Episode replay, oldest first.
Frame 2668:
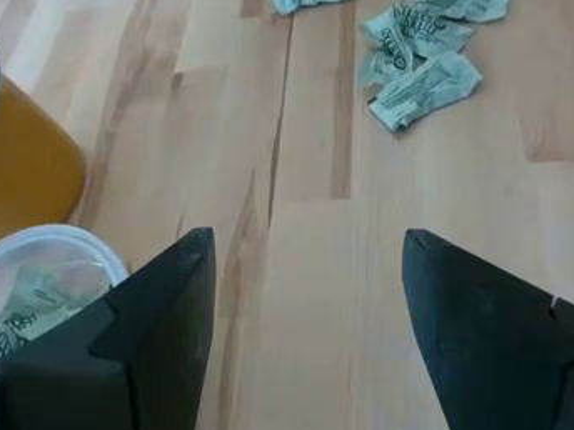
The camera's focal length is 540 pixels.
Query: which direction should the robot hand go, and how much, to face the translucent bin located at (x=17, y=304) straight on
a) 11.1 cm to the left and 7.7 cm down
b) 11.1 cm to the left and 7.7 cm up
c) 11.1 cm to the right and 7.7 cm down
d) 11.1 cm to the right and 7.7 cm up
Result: a
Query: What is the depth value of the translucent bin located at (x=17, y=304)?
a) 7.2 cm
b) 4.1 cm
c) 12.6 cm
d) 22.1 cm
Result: d
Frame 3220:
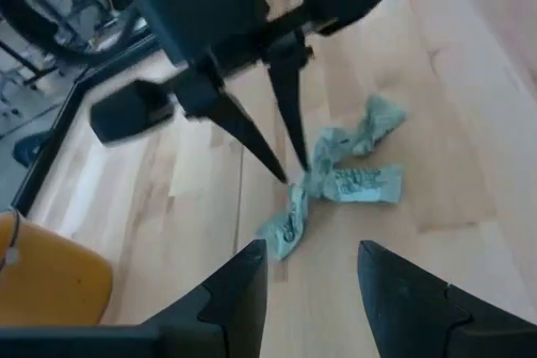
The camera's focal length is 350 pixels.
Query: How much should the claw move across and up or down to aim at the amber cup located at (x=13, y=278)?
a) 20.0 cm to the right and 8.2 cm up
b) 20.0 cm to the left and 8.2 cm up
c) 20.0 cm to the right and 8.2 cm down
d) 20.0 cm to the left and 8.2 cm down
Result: d
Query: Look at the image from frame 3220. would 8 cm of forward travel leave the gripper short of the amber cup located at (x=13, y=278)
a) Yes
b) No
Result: a
